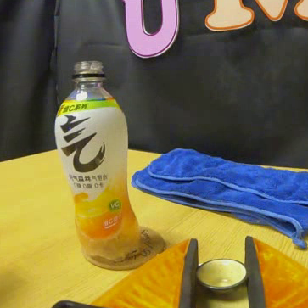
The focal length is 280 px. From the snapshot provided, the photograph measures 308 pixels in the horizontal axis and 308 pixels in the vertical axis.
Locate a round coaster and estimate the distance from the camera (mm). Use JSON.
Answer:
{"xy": [142, 246], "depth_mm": 304}

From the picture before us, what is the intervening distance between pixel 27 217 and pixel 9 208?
6.5 cm

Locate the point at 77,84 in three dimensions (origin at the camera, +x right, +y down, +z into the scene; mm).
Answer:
(-78, -74, 253)

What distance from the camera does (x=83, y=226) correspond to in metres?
0.274

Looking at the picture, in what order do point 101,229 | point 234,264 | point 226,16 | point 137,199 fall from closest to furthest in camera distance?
point 234,264 < point 101,229 < point 137,199 < point 226,16

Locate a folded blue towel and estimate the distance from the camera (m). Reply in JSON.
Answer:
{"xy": [242, 193], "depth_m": 0.373}

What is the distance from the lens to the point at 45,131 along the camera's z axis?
1.077 m

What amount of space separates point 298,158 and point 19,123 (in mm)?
994

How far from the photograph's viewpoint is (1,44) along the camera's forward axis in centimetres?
87.7

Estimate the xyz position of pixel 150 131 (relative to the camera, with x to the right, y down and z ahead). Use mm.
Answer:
(-12, -87, 919)

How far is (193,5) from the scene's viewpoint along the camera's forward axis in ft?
2.126

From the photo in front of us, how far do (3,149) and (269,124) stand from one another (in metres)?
0.965

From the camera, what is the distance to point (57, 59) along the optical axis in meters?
1.029

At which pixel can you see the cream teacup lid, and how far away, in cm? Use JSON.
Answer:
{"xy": [220, 307], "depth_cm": 10.0}

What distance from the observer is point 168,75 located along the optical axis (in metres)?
0.797

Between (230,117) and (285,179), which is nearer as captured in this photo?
(285,179)

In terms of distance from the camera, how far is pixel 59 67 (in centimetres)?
102.7

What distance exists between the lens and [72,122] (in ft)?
0.773

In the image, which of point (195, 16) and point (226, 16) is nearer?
point (226, 16)

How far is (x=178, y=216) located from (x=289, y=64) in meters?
0.456
